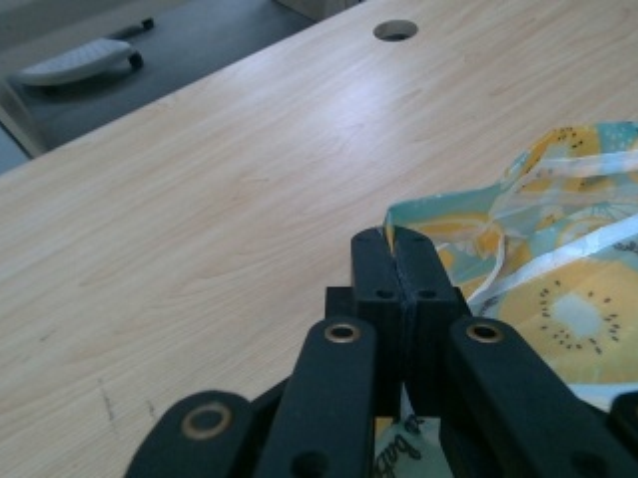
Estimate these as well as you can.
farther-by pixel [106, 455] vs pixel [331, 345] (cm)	16.8
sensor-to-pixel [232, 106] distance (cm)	42.9
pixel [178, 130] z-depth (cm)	41.8
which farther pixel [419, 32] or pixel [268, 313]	pixel [419, 32]
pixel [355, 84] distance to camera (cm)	42.1
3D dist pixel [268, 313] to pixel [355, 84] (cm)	25.5
